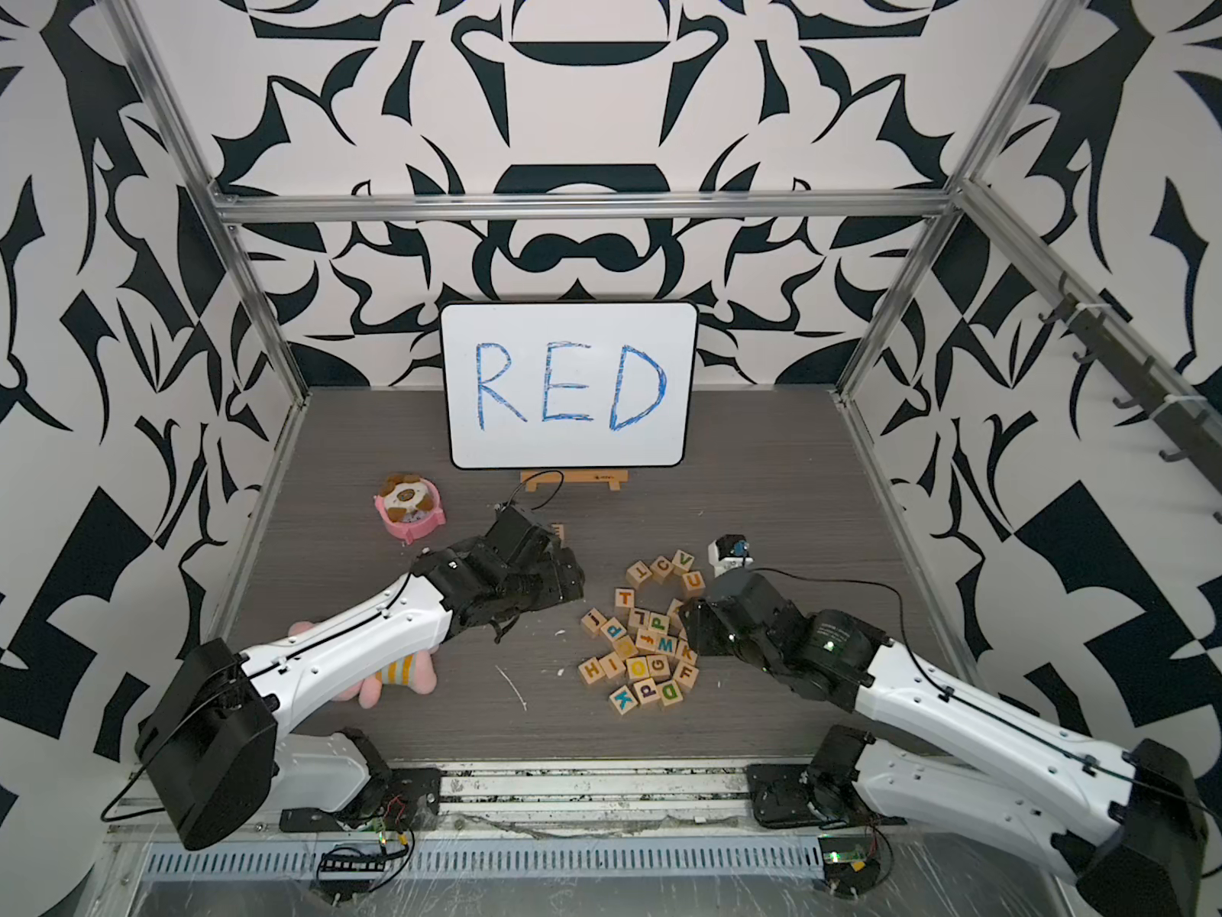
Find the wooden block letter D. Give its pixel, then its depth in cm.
(670, 695), 81.5 cm
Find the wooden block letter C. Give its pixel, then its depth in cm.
(661, 568), 93.7 cm
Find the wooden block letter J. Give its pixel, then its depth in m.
(593, 620), 0.886 m
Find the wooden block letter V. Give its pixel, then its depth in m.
(682, 562), 0.948 m
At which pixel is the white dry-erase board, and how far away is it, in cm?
(527, 383), 97.1 cm
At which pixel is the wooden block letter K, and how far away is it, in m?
(623, 699), 0.812 m
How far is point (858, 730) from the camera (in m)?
0.679
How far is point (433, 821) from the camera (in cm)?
73.5
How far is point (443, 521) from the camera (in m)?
1.016
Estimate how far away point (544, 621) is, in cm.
91.2
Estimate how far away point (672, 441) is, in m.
1.020
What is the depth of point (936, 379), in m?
1.007
